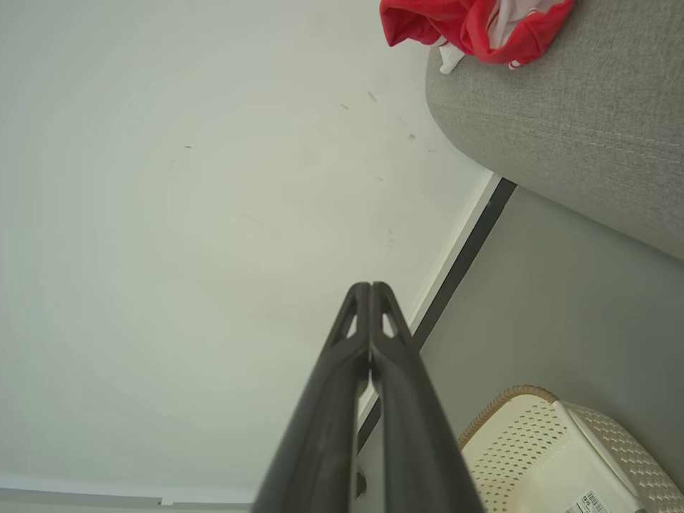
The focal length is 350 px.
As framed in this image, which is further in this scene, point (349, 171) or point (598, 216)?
point (349, 171)

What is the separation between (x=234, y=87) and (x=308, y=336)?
19.81 inches

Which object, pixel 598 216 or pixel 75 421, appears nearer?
pixel 598 216

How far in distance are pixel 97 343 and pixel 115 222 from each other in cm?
28.1

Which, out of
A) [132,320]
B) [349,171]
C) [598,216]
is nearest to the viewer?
[598,216]

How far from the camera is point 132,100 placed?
56.0 centimetres

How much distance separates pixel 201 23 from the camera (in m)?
0.523

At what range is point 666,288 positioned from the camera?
1.241ft

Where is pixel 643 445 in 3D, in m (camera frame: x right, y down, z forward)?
(0.366, 0.230, 0.353)

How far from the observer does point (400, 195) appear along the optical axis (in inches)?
25.90

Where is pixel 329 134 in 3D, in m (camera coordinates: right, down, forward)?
(-0.019, -0.205, 0.603)

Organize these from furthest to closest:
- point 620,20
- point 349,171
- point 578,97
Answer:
1. point 349,171
2. point 578,97
3. point 620,20

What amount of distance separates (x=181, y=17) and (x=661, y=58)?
0.576 metres

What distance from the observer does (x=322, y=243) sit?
2.268 ft

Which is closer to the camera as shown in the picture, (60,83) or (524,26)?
(524,26)

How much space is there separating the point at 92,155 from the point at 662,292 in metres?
0.845

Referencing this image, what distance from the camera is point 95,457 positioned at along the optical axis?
35.41 inches

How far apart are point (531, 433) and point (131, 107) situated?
2.491ft

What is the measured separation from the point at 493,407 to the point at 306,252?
1.437 feet

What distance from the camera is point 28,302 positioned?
686 millimetres

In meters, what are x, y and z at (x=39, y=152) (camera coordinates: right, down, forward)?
(-0.461, -0.159, 0.577)

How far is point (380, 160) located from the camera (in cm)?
62.7

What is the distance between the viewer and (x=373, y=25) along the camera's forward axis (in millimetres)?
535
